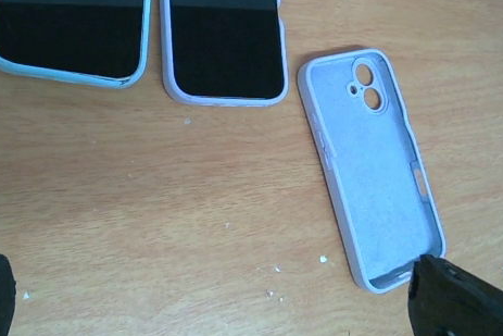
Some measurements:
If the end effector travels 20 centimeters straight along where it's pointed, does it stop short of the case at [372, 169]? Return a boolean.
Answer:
false
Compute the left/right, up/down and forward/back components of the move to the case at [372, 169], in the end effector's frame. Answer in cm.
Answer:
Move the gripper 10.5 centimeters right, 7.5 centimeters down and 17.3 centimeters forward.
